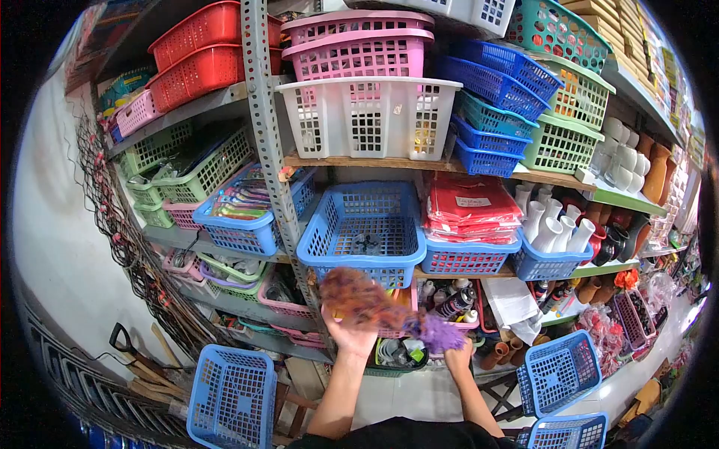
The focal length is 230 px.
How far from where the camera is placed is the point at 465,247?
553mm

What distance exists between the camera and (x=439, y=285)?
93.1 centimetres

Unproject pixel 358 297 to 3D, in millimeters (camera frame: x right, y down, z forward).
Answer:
(-8, 95, 282)

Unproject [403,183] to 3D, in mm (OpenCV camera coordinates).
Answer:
(145, -146, 843)

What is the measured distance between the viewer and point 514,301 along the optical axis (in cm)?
74.1

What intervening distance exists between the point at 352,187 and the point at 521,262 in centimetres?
64.2

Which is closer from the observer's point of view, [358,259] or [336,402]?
[336,402]

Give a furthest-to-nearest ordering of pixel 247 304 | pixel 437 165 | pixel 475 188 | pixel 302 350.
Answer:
pixel 302 350 > pixel 247 304 > pixel 475 188 > pixel 437 165

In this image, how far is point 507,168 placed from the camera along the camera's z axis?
375 mm

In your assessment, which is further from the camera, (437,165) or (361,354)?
(437,165)

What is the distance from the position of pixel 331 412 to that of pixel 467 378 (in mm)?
295

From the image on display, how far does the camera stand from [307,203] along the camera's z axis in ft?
2.622

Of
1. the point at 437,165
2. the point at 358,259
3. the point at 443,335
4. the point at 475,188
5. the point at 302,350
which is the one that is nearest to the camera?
the point at 443,335

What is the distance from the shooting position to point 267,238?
568mm

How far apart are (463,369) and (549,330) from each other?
117.1 cm

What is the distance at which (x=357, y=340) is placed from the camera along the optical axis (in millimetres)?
367

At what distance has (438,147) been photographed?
0.414 metres

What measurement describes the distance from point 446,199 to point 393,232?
9.87 inches

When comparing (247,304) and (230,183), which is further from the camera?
(247,304)

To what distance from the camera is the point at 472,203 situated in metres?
0.582

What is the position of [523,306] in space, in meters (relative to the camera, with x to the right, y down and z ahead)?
(0.621, 0.327, 0.694)

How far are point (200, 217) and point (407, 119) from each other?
0.613 m

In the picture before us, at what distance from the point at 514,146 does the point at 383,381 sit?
59.09 inches
